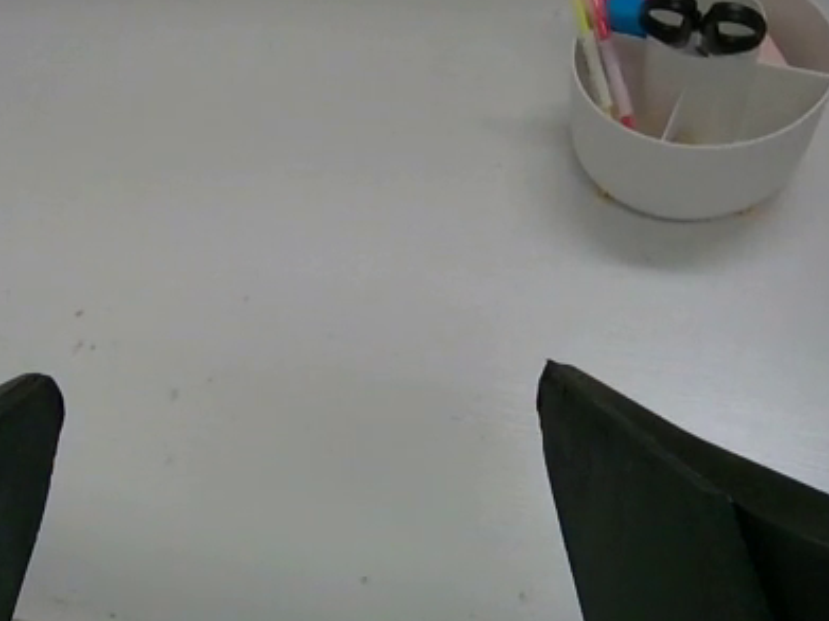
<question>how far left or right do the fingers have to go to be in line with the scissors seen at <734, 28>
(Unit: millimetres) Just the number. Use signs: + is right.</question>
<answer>238</answer>
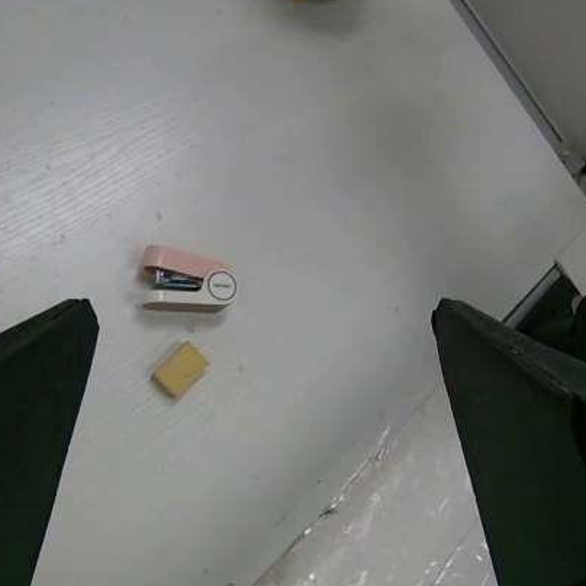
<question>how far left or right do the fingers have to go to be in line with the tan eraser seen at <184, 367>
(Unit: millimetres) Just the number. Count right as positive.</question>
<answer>-61</answer>
